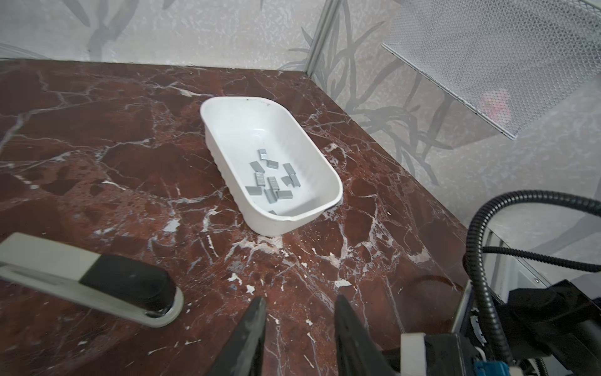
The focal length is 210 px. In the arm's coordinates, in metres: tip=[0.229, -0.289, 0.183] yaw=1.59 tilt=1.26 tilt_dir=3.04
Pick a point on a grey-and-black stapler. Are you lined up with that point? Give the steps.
Grey-and-black stapler: pixel (91, 286)
Spot straight below the gripper: (233, 363)
Offset right in the image: about -0.127 m
Offset up in the image: about 0.036 m
Image right, in the arm's axes = (cos(yaw), sin(yaw)) = (cos(1.59), sin(1.59)) = (-0.019, 1.000)
Image up, in the arm's axes = (-sin(yaw), cos(yaw)) = (-1.000, -0.019)
Move = offset right * image right + offset up * image up = -0.127 * (-0.019, 1.000) + 0.036 * (-1.000, -0.019) = (-0.034, -0.128) m
New position = tip + move = (0.229, -0.289) + (-0.034, -0.128) = (0.195, -0.417) m
Length of the move = sqrt((-0.034)^2 + (-0.128)^2) = 0.132 m
Lined up (within 0.02 m)? 0.132 >= 0.02, so no
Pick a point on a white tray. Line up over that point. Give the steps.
White tray: pixel (202, 110)
Spot straight below the gripper: (233, 363)
Offset right in the image: about -0.115 m
Offset up in the image: about 0.276 m
Image right, in the arm's axes = (cos(yaw), sin(yaw)) = (cos(1.59), sin(1.59)) = (-0.019, 1.000)
Image up, in the arm's axes = (-sin(yaw), cos(yaw)) = (-1.000, -0.019)
Move = offset right * image right + offset up * image up = -0.115 * (-0.019, 1.000) + 0.276 * (-1.000, -0.019) = (-0.274, -0.120) m
New position = tip + move = (0.229, -0.289) + (-0.274, -0.120) = (-0.045, -0.409) m
Length of the move = sqrt((-0.274)^2 + (-0.120)^2) = 0.299 m
Lined up already (within 0.02 m)? 0.299 >= 0.02, so no
